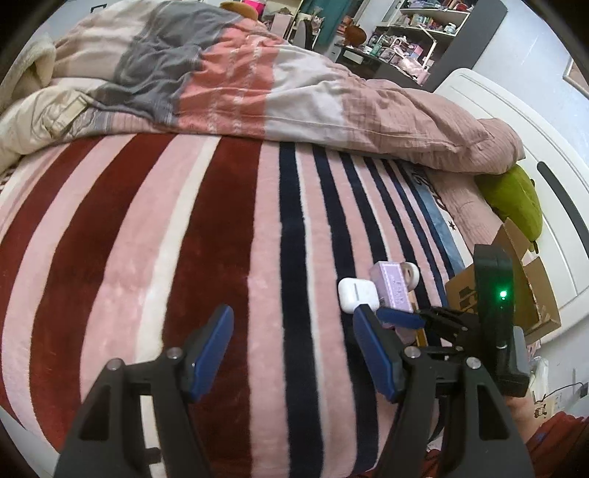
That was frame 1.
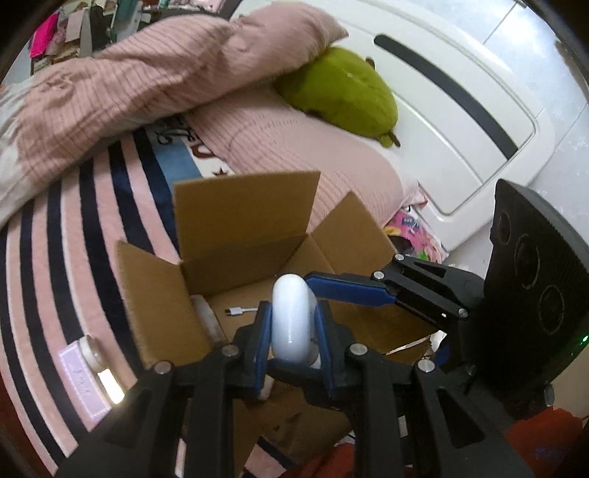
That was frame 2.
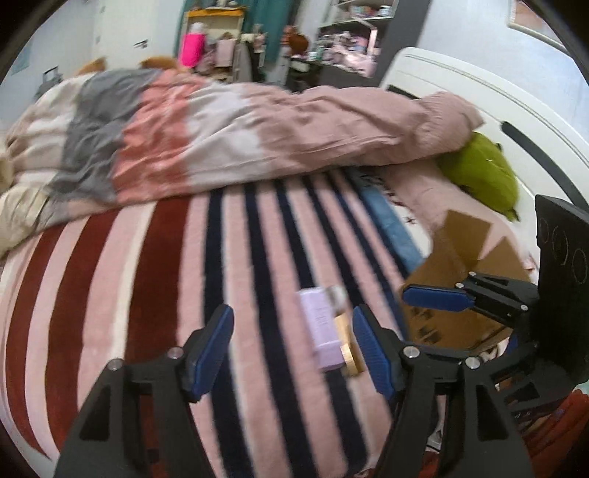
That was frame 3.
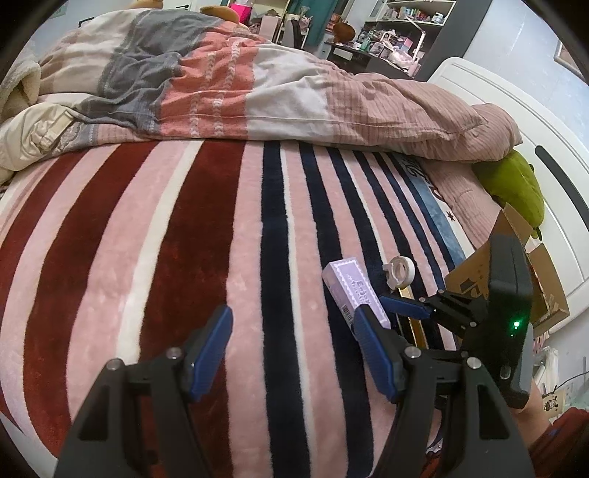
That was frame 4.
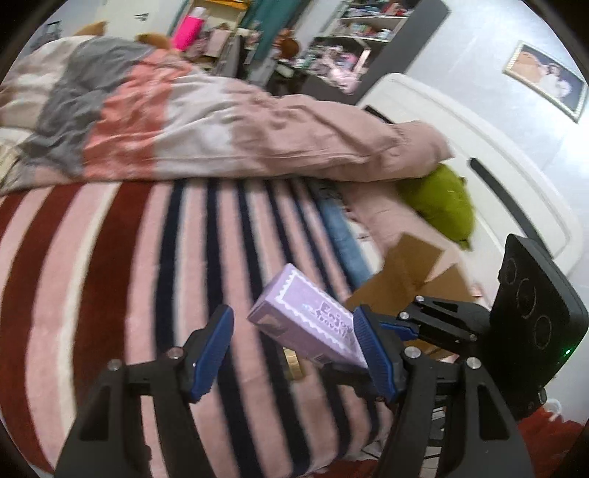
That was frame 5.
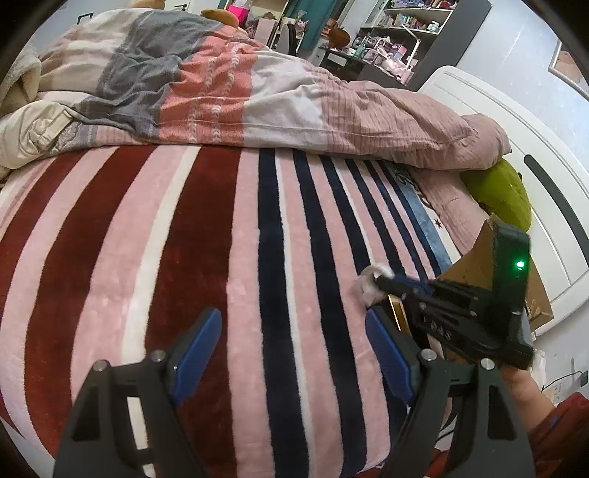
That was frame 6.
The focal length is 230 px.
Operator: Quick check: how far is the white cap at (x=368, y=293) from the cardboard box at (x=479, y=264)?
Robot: 7.4 inches
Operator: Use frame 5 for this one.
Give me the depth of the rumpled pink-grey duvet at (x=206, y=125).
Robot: 14.7 inches
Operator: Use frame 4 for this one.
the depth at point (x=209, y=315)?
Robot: 7.1 inches
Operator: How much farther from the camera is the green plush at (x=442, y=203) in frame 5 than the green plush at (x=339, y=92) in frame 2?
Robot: 7.7 inches
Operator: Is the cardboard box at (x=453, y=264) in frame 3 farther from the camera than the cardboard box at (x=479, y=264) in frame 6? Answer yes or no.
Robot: no
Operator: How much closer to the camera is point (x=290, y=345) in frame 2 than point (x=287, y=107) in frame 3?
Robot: 13.6 inches
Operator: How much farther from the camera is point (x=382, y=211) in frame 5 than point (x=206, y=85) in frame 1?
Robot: 12.2 inches
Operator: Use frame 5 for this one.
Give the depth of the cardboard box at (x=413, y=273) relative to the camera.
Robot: 14.0 inches
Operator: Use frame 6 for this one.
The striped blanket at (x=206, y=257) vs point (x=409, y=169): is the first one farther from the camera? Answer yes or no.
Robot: no
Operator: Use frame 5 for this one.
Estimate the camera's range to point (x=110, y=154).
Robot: 11.1 inches
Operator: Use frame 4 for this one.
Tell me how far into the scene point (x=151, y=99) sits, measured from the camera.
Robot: 10.2 inches
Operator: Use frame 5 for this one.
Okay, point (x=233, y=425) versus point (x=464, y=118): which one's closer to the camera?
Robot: point (x=233, y=425)
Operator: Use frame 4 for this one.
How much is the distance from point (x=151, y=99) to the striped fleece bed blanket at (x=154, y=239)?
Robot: 10.5 inches
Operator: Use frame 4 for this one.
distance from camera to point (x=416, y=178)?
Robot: 20.5 inches
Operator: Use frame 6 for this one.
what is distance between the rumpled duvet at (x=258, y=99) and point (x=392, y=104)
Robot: 13.0 inches
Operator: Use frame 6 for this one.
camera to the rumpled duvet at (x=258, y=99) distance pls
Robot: 13.1 inches
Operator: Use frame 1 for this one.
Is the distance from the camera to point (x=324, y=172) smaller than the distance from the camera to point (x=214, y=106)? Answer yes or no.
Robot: no
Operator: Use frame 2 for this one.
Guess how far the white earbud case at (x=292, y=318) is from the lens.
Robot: 4.0 inches
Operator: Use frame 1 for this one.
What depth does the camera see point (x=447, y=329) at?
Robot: 6.8 inches
